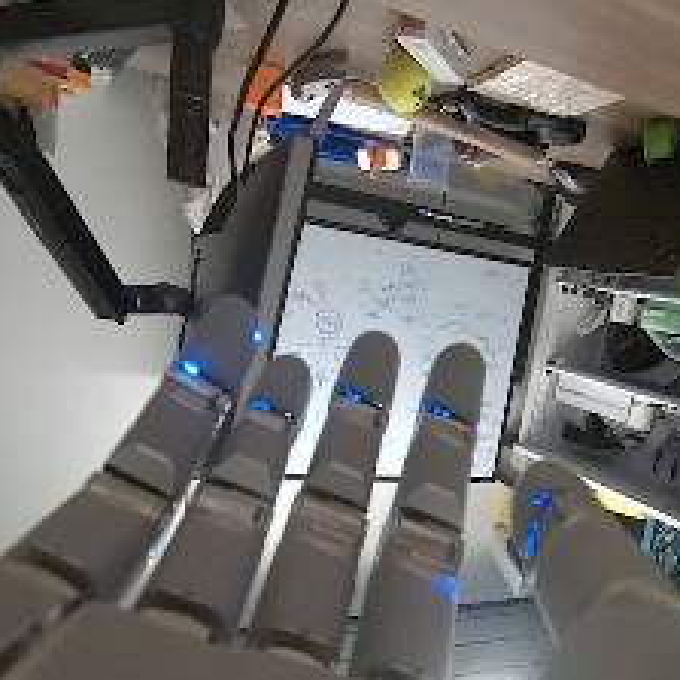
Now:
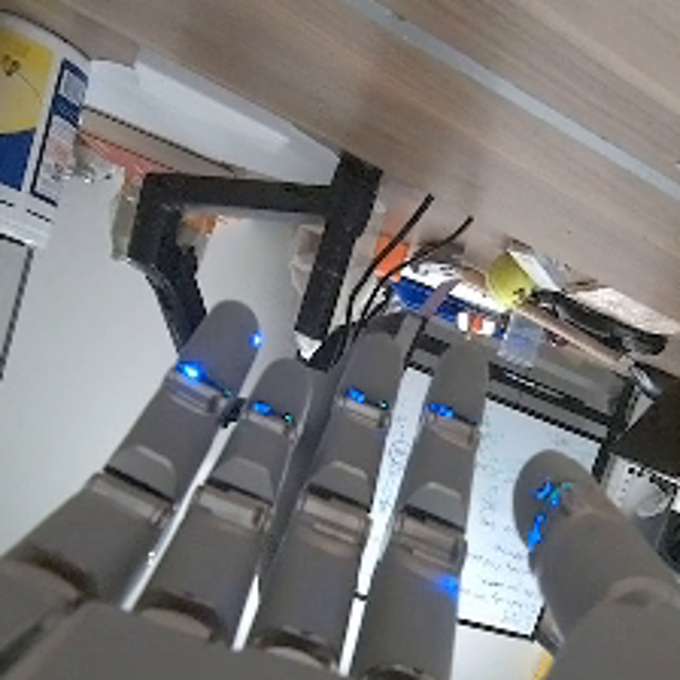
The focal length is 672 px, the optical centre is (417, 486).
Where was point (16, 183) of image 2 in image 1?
out of view
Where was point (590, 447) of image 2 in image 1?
[519, 276]
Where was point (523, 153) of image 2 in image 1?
out of view
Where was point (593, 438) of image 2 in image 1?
[521, 263]
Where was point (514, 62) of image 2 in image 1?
out of view
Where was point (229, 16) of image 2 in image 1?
out of view
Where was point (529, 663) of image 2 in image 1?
[495, 503]
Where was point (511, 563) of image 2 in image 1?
hidden
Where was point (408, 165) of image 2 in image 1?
out of view
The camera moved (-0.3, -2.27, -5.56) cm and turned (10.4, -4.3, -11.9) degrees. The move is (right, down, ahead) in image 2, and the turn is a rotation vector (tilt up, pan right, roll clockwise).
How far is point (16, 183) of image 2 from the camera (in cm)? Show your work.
Same point in image 1: out of view, so can't triangulate
Depth ≈ 75.0 cm
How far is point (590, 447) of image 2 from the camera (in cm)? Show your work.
Same point in image 1: (519, 276)
Lens distortion: small, but non-square pixels can throw off triangulation
Depth ≈ 257.6 cm
